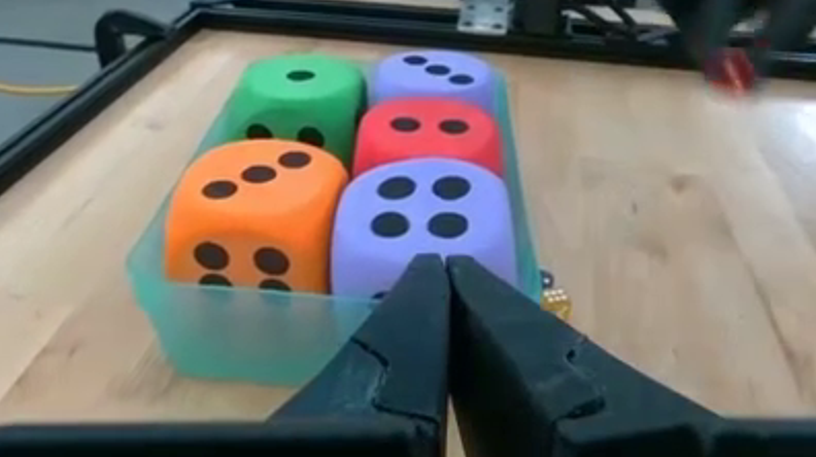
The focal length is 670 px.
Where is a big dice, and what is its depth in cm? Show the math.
Location: (413, 126)
Edges: (357, 136), (502, 138)
Apparent size = √((502 − 357)² + (138 − 136)²) = 145 px
Physical size ≈ 8.0 cm
Distance = focal length × physical size ÷ apparent size = 670 × 8.0 ÷ 145 = 37.0 cm
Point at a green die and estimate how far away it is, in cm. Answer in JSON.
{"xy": [299, 93], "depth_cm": 41.5}
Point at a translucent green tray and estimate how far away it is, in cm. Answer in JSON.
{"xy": [254, 336], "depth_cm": 30.2}
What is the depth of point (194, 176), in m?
0.331
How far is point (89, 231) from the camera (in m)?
0.424
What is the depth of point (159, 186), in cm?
46.9
